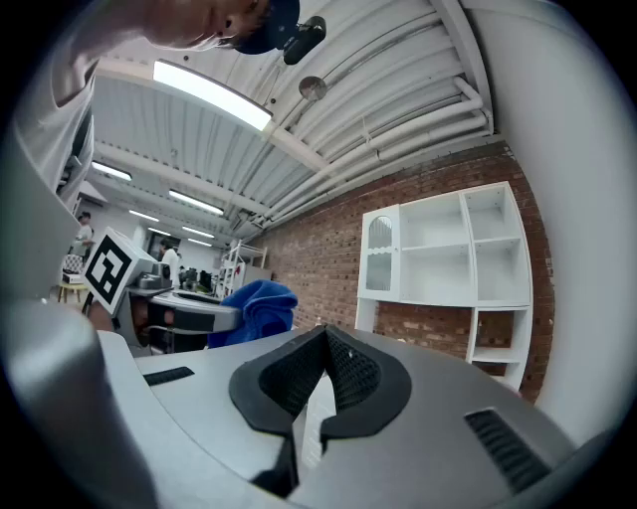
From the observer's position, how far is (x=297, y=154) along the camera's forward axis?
4.911 ft

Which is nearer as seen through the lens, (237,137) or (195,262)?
(237,137)

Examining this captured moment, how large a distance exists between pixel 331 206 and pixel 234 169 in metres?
1.748

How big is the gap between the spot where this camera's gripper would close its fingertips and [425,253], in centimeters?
98.9

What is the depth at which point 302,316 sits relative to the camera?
186.2cm

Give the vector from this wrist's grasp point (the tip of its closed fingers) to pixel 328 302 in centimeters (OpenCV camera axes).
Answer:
(5.2, 47.5, 149.6)

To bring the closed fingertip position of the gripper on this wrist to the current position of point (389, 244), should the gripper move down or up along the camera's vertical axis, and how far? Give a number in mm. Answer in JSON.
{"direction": "up", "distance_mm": 122}

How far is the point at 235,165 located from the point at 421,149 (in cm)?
249.8

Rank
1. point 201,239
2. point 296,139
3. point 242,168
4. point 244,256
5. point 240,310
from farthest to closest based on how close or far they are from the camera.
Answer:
1. point 201,239
2. point 244,256
3. point 242,168
4. point 296,139
5. point 240,310

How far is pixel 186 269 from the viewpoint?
175.67 inches

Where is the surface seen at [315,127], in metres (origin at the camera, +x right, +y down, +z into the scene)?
(-0.108, -1.393, 1.358)

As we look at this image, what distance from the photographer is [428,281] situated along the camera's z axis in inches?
35.35

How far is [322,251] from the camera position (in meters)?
1.882

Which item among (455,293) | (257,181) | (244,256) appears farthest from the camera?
(244,256)

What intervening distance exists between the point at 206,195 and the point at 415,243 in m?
3.909

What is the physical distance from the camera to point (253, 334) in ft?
0.465

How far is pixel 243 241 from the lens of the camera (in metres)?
4.508

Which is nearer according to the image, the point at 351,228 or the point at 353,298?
the point at 353,298

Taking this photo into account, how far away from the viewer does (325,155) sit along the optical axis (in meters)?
1.699

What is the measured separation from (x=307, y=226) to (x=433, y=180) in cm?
176.0

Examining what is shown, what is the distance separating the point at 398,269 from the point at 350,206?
3.652 ft

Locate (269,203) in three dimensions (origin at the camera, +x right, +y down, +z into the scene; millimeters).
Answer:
(-1194, -1107, 3028)

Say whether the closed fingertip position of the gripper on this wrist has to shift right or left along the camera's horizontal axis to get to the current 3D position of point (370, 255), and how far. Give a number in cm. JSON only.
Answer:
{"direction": "right", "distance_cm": 32.5}

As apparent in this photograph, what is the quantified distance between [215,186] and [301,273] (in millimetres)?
2439

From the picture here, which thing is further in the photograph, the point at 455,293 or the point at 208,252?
the point at 208,252

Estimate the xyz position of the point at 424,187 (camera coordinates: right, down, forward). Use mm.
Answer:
(874, -592, 1115)

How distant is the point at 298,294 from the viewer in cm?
203.0
